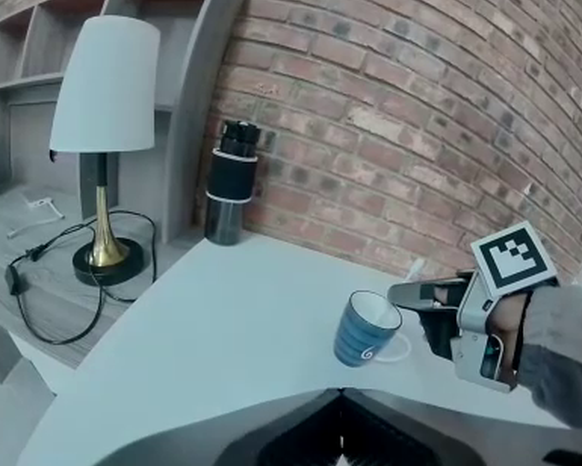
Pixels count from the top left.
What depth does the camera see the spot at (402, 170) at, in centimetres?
50.1 centimetres
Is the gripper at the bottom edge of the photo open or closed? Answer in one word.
Closed
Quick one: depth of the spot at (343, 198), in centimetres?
54.7 centimetres
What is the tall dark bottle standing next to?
It is standing next to the brick wall.
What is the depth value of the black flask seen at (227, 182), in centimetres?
44.5 centimetres
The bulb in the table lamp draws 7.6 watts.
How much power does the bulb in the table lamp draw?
The bulb in the table lamp draws 7.6 watts.
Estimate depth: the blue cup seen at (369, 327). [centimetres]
23.3 centimetres
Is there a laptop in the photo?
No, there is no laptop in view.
